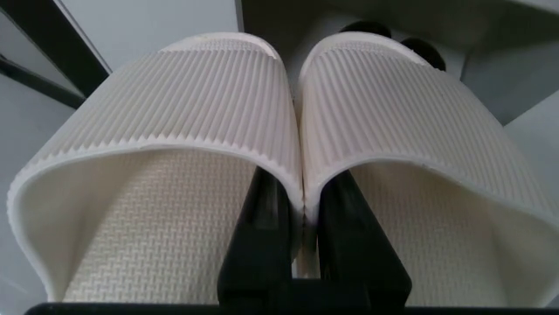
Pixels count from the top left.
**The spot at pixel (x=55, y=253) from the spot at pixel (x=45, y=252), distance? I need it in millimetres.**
Taking depth into account, the spot at pixel (x=55, y=253) and the spot at pixel (x=45, y=252) are 5 millimetres apart.

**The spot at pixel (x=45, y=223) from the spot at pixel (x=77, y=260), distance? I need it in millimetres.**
Taking depth into account, the spot at pixel (x=45, y=223) and the spot at pixel (x=77, y=260) are 27 millimetres apart.

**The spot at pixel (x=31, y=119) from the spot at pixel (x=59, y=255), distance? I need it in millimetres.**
Taking depth into account, the spot at pixel (x=31, y=119) and the spot at pixel (x=59, y=255) are 1136 millimetres apart.

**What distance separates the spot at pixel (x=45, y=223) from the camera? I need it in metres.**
The spot at pixel (x=45, y=223) appears at a camera distance of 0.137 metres.

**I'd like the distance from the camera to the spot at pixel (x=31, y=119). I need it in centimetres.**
Seen from the camera, the spot at pixel (x=31, y=119) lies at a depth of 98.7 centimetres.

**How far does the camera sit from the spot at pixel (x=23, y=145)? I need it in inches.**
The camera sees the spot at pixel (x=23, y=145) at a depth of 37.8 inches.

